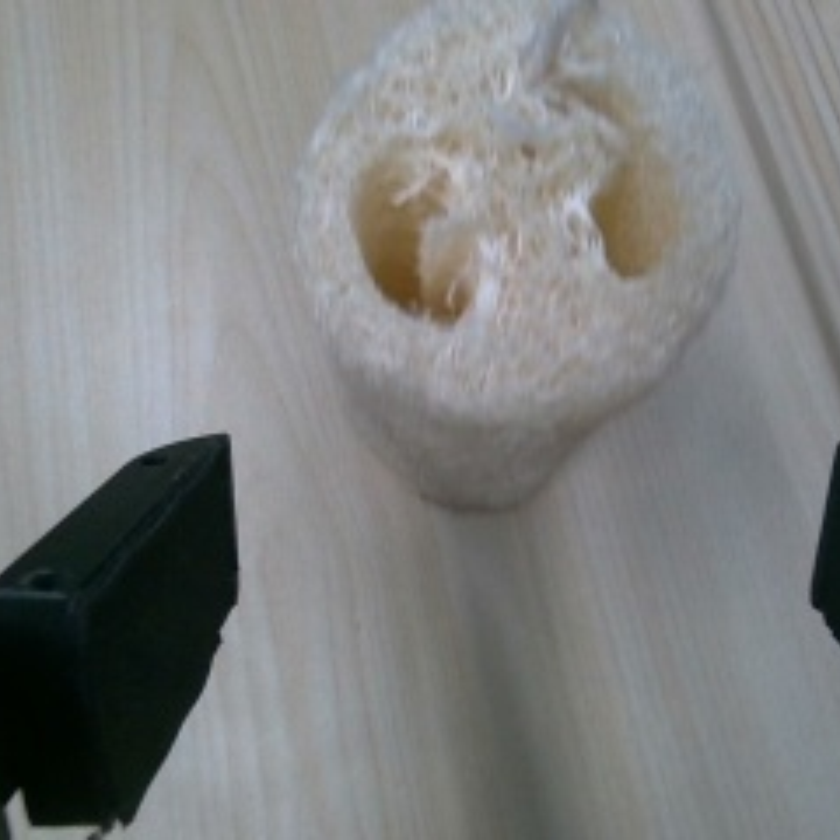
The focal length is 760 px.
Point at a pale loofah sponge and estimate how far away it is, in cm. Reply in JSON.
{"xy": [519, 208], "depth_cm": 9.8}
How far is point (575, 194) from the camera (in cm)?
9.9
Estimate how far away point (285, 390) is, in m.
0.182
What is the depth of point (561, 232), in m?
0.098
